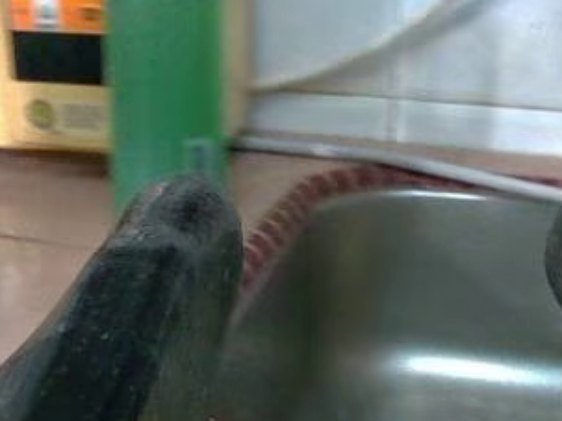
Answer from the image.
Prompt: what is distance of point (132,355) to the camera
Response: That's 66 millimetres.

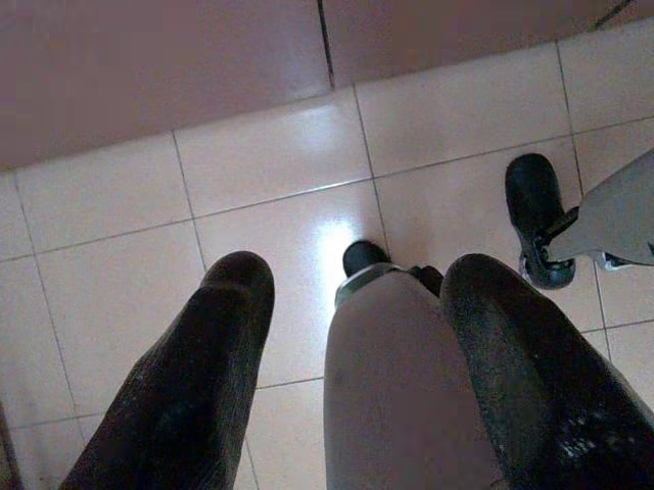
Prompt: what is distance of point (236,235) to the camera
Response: That's 636 millimetres.

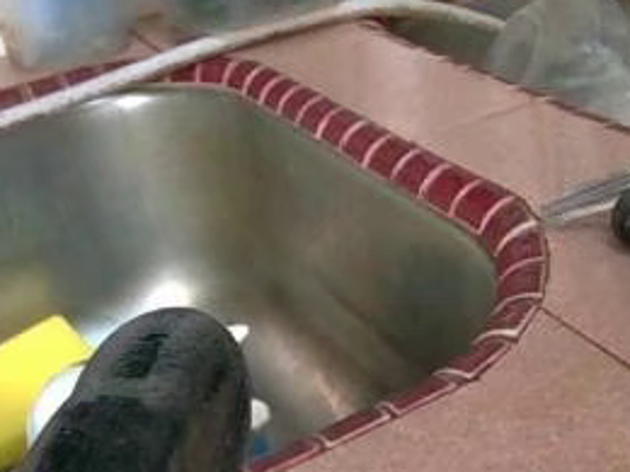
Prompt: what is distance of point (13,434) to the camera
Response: That's 461 millimetres.

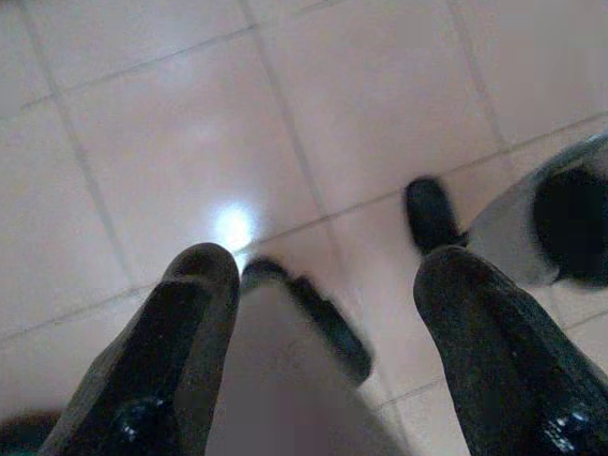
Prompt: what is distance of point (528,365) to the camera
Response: That's 63 millimetres.

